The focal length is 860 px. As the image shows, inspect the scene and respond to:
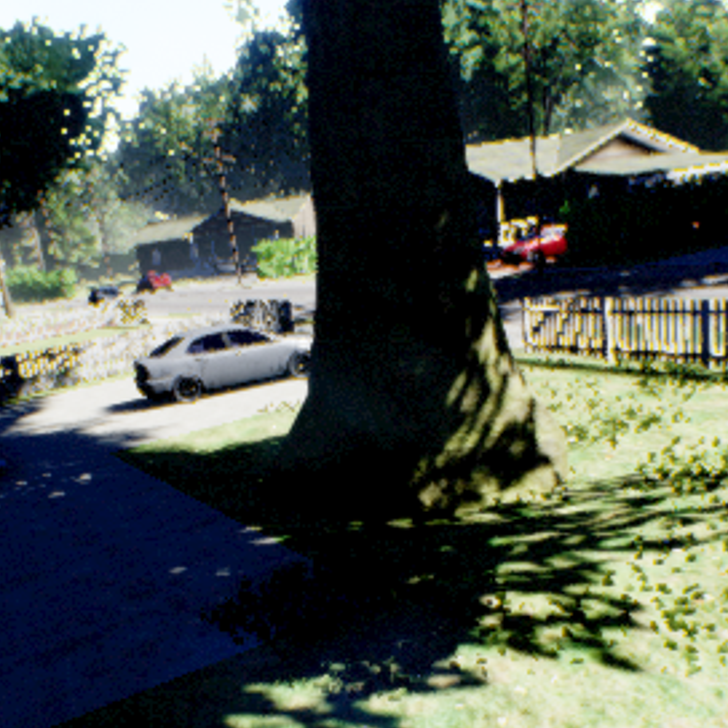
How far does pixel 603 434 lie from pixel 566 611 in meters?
5.95

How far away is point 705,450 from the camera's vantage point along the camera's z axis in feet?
38.2

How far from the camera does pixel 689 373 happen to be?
16501 millimetres

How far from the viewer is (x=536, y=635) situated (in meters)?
7.16

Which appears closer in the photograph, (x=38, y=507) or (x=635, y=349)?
(x=38, y=507)

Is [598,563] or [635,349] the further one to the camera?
[635,349]

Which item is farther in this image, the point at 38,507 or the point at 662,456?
the point at 38,507

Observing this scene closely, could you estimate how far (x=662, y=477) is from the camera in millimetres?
10857

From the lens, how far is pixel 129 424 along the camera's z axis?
774 inches

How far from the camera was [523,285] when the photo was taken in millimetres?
37680

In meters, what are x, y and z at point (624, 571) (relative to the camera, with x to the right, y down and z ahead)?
(2.59, 2.10, 8.34)

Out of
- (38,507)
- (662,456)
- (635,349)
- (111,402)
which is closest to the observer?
(662,456)

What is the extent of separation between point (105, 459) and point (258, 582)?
8155 mm

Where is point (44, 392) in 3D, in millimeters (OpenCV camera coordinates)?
(-10050, 1049, 26931)

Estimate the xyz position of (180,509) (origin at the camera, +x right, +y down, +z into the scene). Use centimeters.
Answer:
(-274, 222, 1248)

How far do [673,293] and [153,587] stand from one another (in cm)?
2278

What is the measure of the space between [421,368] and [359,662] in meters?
4.36

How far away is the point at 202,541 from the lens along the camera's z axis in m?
10.9

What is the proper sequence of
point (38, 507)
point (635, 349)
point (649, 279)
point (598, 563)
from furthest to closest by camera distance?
point (649, 279), point (635, 349), point (38, 507), point (598, 563)

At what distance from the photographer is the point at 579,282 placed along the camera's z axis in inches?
1395

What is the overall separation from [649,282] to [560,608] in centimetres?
2624

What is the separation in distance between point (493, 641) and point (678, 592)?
188cm

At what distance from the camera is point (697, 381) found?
15978 mm
